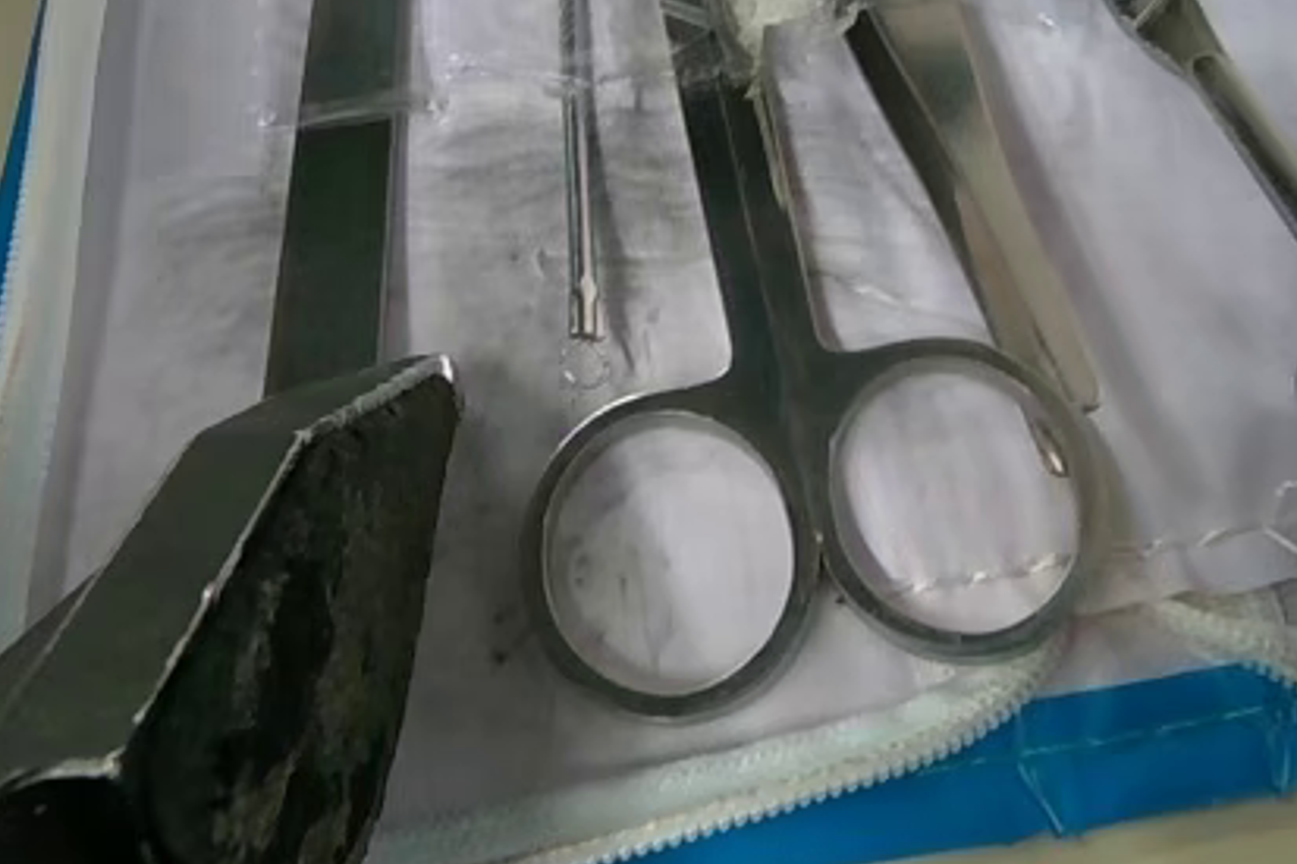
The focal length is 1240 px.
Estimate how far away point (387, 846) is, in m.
0.086
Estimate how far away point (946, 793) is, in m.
0.091
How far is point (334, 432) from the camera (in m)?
0.076
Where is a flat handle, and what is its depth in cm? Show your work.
Position in the image: (353, 45)
Endpoints: (312, 16), (409, 28)
Span in the image = sqrt((409 - 312)^2 + (28 - 16)^2) = 98 px
True span ≈ 1.1 cm
Depth = focal length * true span / span in the image = 1240 * 1.1 / 98 = 13.9 cm
